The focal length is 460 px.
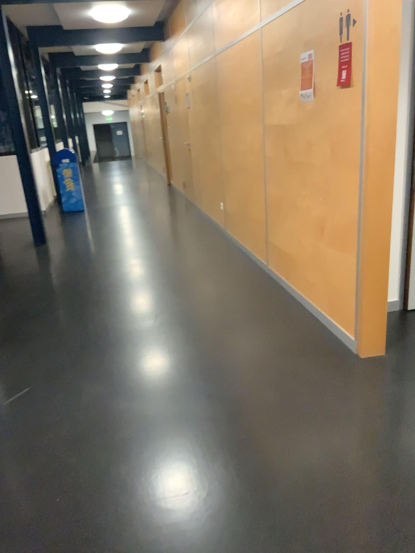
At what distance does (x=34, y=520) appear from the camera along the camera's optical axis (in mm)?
1759

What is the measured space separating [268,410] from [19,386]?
1.45 meters

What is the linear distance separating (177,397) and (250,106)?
271 cm

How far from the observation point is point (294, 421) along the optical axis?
221cm

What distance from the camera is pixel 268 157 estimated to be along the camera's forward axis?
3795mm

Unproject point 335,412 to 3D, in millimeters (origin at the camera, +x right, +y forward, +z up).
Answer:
(628, 2260, -696)

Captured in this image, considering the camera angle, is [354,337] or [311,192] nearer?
[354,337]

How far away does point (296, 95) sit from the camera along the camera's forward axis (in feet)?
10.1

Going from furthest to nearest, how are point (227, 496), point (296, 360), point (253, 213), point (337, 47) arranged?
1. point (253, 213)
2. point (296, 360)
3. point (337, 47)
4. point (227, 496)

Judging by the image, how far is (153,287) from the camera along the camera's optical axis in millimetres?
4180

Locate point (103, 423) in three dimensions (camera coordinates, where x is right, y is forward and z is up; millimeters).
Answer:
(-514, 2309, -765)

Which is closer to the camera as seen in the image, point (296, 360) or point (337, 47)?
point (337, 47)

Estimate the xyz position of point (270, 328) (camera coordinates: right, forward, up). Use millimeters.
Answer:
(443, 3217, -403)

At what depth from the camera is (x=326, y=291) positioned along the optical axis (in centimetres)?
306

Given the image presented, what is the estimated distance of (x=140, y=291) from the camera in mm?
4105

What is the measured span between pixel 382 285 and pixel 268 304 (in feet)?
3.88

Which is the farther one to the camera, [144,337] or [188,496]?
[144,337]

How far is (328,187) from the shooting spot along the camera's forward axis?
2.82m

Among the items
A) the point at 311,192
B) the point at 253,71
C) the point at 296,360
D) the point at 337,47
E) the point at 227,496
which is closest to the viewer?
the point at 227,496

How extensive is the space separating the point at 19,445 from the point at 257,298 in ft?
7.01

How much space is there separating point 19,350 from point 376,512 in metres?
2.43

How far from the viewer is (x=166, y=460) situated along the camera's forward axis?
6.64 feet

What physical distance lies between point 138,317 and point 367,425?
1938mm
